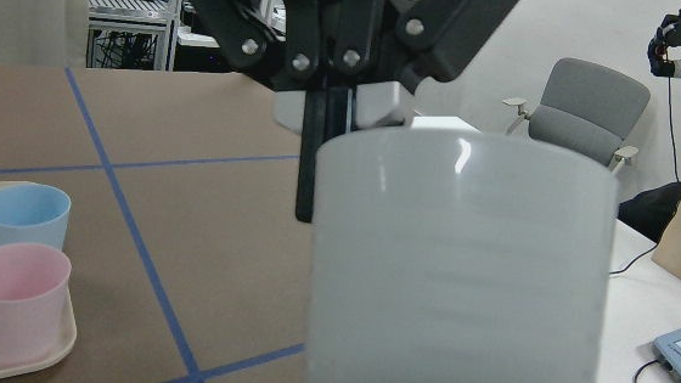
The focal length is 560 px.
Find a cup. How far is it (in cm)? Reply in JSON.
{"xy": [28, 274], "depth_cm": 49.6}
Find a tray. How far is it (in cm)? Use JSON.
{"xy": [63, 345], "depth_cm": 50.0}
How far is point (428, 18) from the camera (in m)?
0.156
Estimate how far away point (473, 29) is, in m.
0.163
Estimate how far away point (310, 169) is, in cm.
16.9
